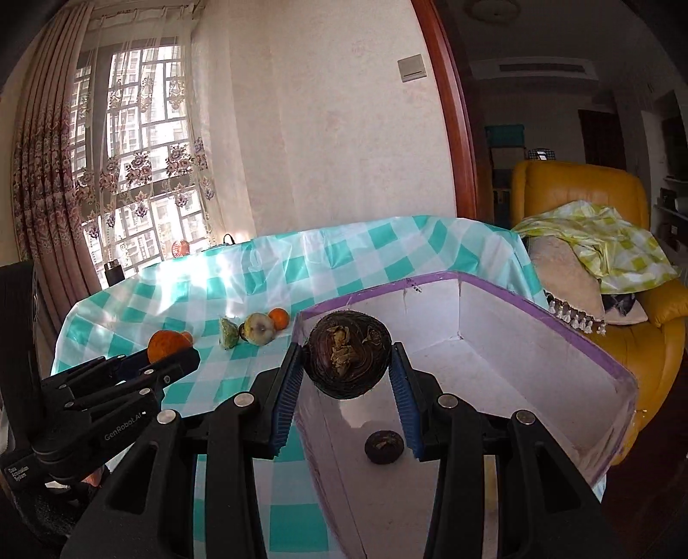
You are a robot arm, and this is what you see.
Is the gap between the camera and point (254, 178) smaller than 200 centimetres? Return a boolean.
True
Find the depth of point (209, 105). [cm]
100.4 centimetres
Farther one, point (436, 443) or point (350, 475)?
Point (350, 475)
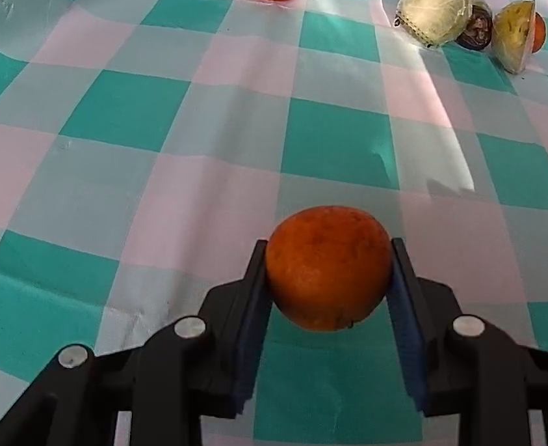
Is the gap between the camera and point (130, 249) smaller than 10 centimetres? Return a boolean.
False
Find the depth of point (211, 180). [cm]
17.2 centimetres
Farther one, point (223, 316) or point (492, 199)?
Point (492, 199)
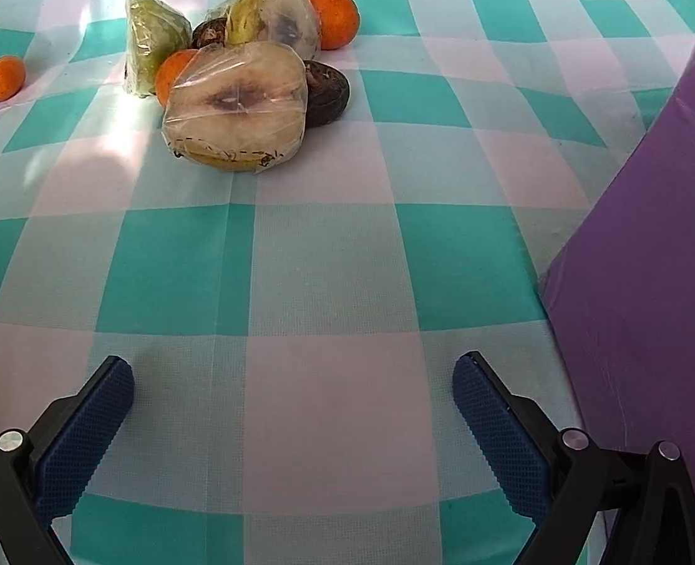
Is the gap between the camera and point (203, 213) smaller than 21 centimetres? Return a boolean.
True
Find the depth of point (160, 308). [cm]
12.1 centimetres
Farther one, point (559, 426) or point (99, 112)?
Point (99, 112)
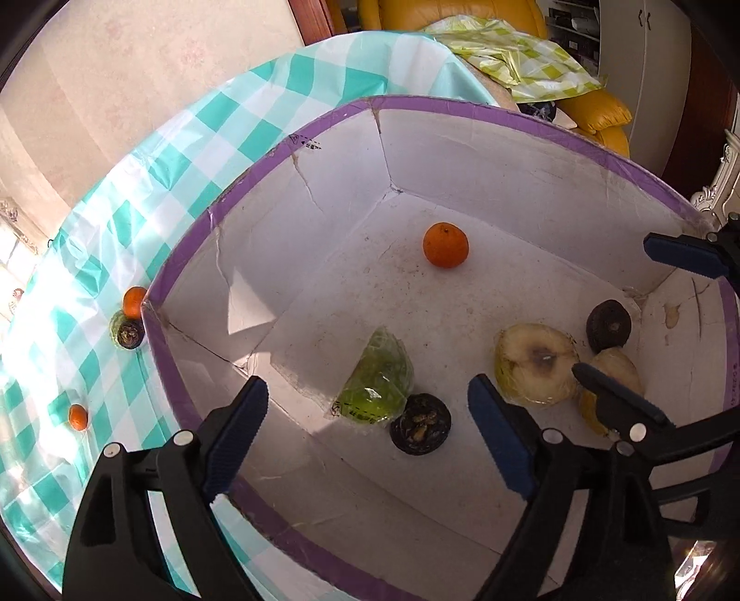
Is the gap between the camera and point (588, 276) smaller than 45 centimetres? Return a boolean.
True
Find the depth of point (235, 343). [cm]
21.2 centimetres
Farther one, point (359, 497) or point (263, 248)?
Point (263, 248)
